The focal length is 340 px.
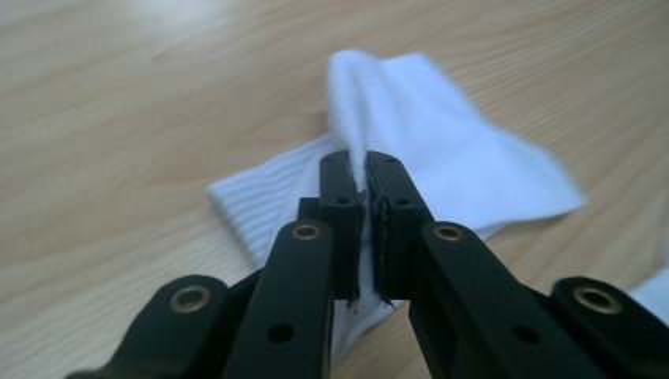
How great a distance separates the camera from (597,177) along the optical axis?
161 millimetres

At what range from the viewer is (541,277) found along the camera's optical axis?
138mm

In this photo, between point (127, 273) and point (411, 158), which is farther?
point (411, 158)

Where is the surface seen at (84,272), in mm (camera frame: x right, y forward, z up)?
(-85, 115, -28)

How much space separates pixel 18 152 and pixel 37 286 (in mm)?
53

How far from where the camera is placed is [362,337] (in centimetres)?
11.0

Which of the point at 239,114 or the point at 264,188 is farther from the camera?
the point at 239,114

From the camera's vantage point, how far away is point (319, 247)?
7.3 cm

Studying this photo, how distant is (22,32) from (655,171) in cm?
30.0

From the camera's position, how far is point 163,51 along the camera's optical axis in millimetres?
155

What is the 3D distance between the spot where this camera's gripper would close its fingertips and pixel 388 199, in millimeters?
24

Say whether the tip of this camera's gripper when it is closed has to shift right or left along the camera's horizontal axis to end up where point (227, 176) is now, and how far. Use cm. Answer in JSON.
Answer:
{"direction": "left", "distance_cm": 4.7}

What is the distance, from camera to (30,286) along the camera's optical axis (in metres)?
0.111

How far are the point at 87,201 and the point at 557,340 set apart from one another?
0.476 ft

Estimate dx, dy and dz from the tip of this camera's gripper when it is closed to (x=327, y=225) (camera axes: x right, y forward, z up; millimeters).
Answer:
(-6, -27, -13)

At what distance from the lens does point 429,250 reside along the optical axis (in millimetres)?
73

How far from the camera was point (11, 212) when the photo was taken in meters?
0.119

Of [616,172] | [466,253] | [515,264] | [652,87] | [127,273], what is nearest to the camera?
[466,253]

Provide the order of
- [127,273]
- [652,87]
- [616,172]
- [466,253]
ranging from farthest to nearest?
[652,87] → [616,172] → [127,273] → [466,253]

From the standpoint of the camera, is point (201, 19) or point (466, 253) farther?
point (201, 19)

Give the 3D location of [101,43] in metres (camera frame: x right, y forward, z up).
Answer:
(-0.104, 0.152, 0.065)

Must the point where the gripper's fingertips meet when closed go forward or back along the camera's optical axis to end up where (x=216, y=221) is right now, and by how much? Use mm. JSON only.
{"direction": "forward", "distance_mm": 20}

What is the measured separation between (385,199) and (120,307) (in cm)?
9.5

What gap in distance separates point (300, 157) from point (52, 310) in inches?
3.77

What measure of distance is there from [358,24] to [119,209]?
142 millimetres

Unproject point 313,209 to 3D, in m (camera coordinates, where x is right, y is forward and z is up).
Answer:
(-0.006, 0.091, -0.005)

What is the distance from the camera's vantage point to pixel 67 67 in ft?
0.474
